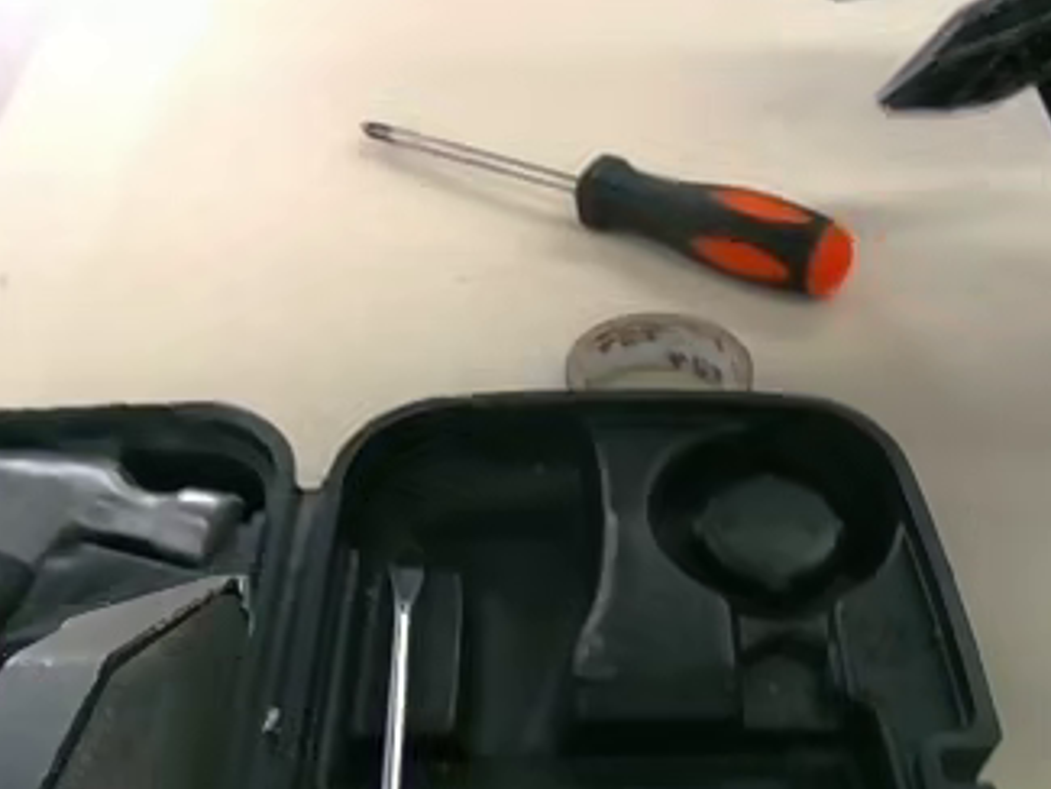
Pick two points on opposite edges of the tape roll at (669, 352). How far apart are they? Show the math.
Real span ≈ 5.0 cm
Edge pixels: (570, 352), (748, 352)
Span in the image = 748 − 570 = 178 px
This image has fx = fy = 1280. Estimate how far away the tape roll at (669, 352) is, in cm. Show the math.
Depth = focal length × real span / span in the image = 1280 × 5.0 / 178 = 36.0 cm
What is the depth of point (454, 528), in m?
0.313
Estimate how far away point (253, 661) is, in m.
0.266
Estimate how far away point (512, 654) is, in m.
0.289
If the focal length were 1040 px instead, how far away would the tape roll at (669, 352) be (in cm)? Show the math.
Depth = focal length × real span / span in the image = 1040 × 5.0 / 178 = 29.2 cm
